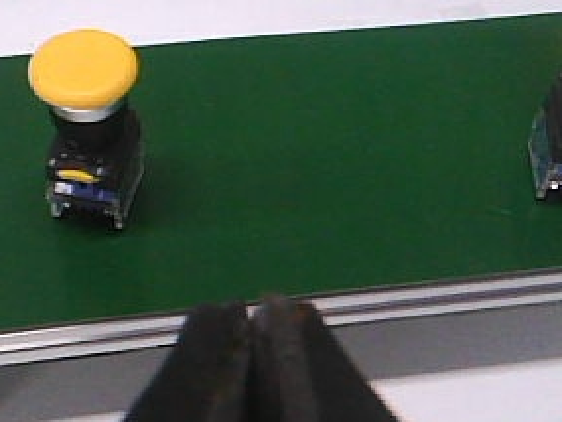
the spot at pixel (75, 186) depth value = 14.0 inches
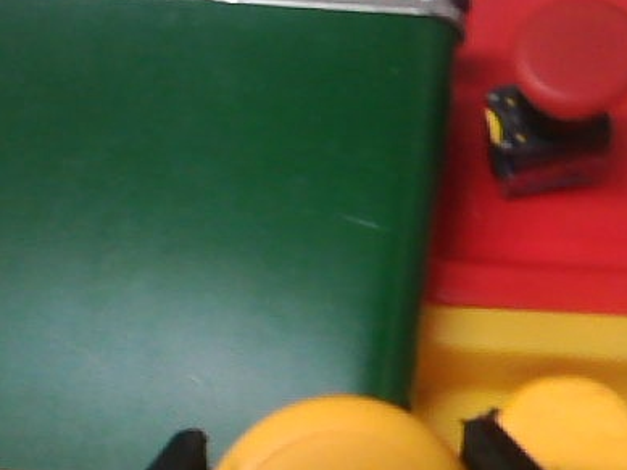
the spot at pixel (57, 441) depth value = 8.3 inches
